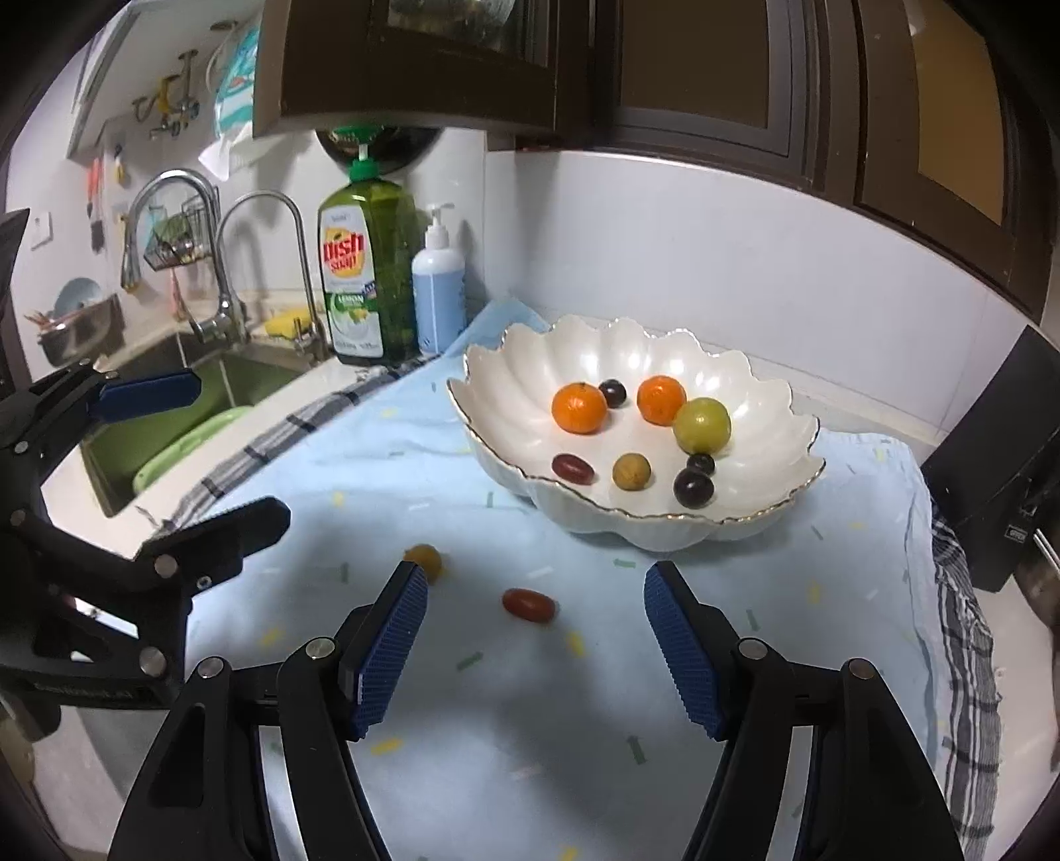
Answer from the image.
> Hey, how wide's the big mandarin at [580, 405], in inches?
That'd be about 1.8 in.
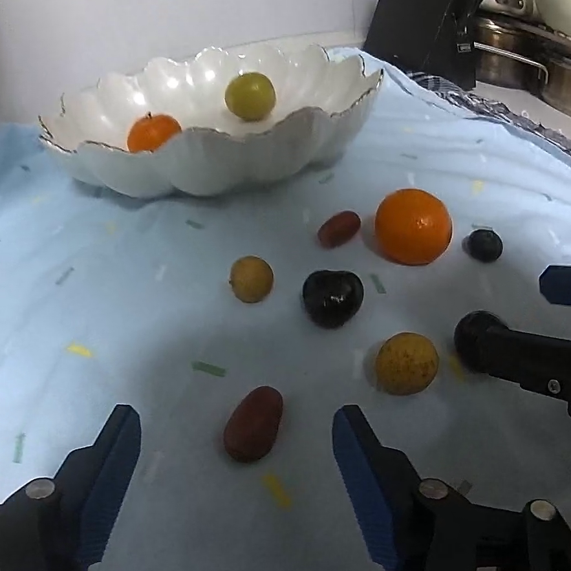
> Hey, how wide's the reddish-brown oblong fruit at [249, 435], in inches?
That'd be about 0.7 in.
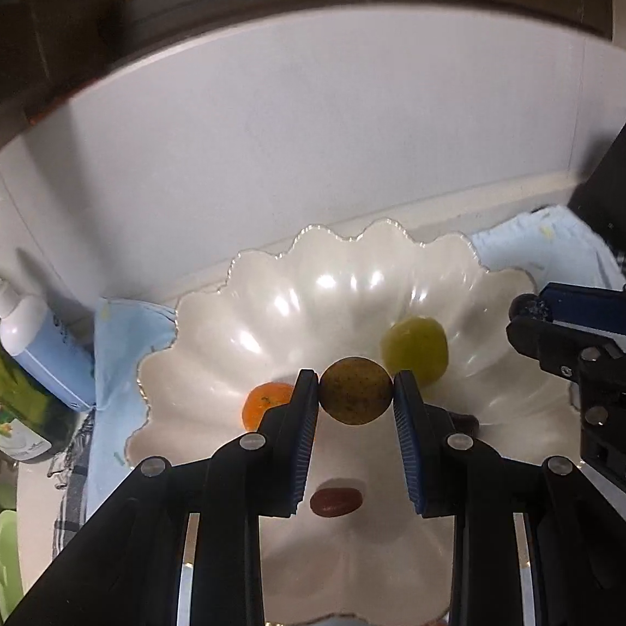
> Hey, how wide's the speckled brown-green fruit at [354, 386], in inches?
That'd be about 1.0 in.
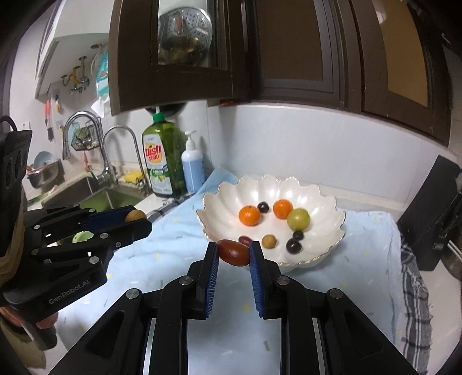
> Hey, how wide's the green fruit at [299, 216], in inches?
That'd be about 1.9 in.
